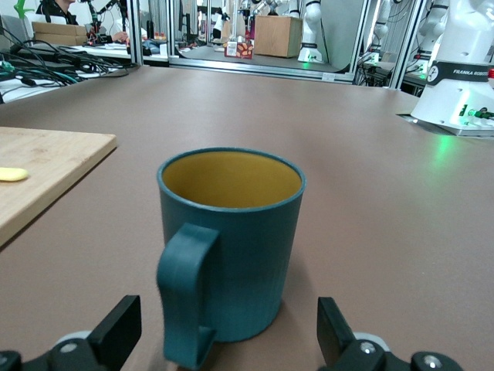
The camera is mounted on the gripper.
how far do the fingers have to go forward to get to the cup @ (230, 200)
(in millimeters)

44

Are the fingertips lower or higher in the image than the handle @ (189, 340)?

higher

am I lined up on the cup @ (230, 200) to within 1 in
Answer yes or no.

no

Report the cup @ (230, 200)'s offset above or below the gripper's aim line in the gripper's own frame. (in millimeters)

up 51

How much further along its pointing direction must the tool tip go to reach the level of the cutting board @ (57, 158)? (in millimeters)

197

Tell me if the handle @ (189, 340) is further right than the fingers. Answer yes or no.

no

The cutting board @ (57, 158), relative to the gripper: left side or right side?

left

